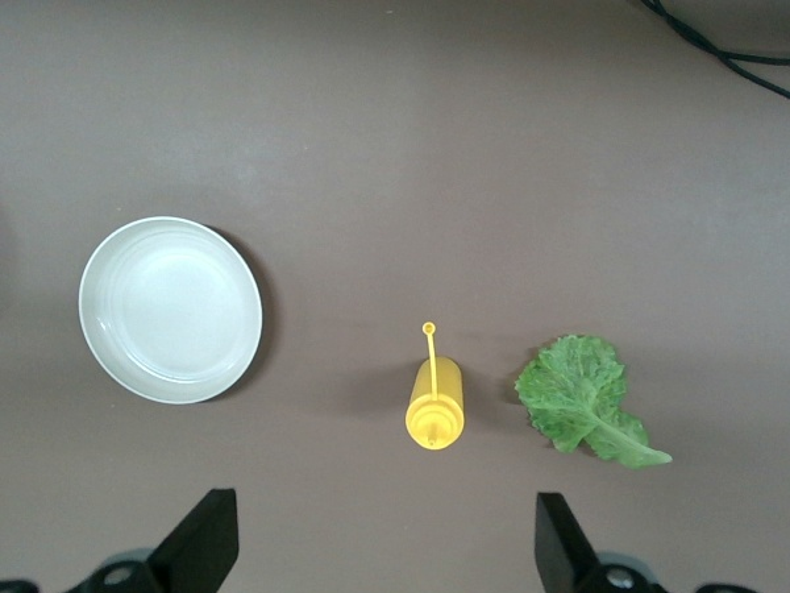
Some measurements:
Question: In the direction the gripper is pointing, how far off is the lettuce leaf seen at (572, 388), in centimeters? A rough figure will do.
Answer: 36 centimeters.

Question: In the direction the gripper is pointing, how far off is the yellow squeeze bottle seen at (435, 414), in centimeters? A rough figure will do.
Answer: 24 centimeters.

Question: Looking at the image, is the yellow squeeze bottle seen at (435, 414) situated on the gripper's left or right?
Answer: Right.

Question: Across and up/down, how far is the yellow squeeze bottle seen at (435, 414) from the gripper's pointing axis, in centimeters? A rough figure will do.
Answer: Right: 2 centimeters; down: 4 centimeters.

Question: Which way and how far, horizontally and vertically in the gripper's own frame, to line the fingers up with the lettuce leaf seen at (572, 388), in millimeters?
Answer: Right: 167 millimeters; down: 54 millimeters.

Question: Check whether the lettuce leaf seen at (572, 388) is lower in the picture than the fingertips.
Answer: No.

